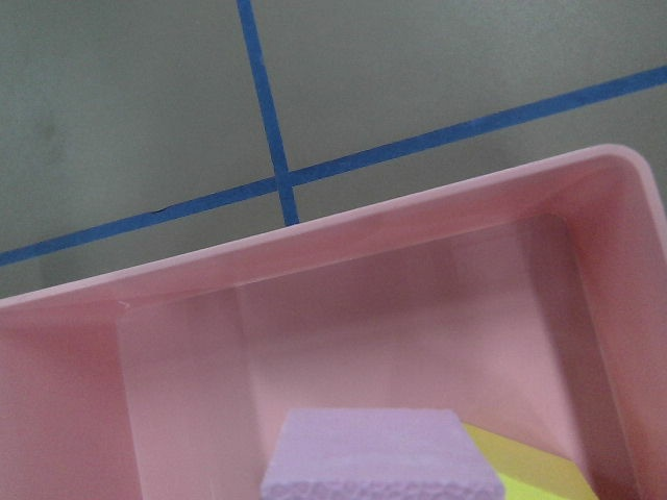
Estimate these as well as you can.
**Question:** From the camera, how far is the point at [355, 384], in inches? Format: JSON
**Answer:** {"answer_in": 11.6}

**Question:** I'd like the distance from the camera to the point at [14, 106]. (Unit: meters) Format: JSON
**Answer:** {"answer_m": 0.383}

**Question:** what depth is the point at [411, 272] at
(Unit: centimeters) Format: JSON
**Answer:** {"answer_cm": 29.1}

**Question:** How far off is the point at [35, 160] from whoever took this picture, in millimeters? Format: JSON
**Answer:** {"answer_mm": 374}

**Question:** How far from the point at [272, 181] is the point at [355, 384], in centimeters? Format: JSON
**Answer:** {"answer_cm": 14.2}

